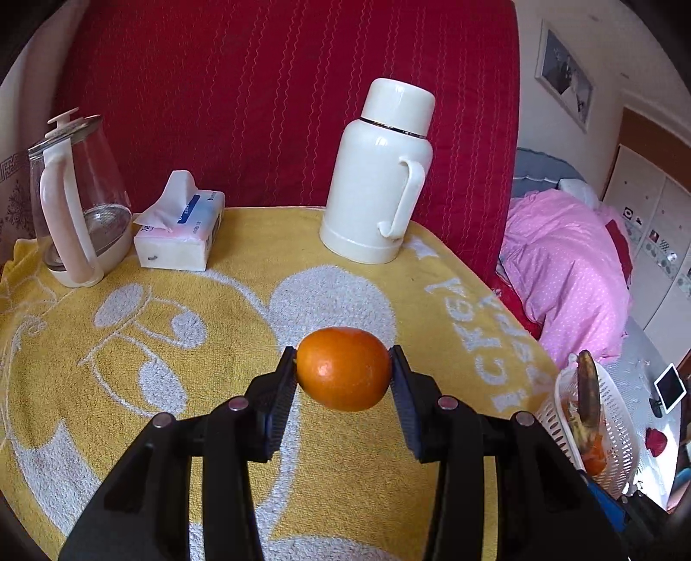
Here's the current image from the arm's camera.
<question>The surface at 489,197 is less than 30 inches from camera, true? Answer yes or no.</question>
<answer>no</answer>
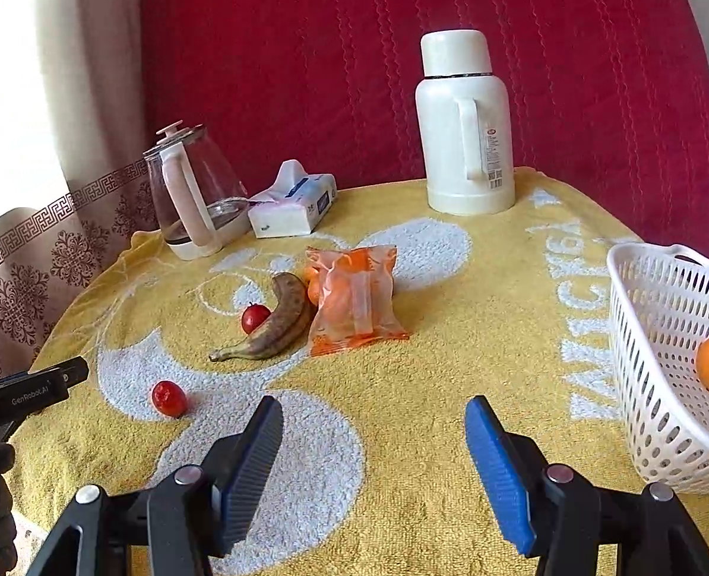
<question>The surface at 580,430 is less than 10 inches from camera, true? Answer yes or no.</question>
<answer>yes</answer>
